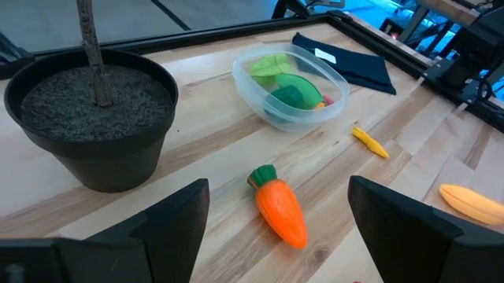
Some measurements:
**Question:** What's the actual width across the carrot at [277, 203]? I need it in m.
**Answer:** 0.038

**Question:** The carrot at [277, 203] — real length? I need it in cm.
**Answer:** 9.1

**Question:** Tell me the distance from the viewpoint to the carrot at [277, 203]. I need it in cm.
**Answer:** 25.7

